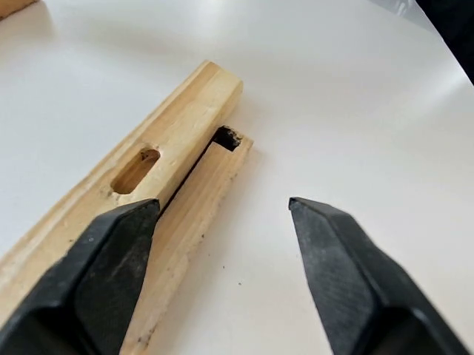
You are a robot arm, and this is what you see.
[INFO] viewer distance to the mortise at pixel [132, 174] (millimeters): 118
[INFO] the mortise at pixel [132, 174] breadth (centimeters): 1.0
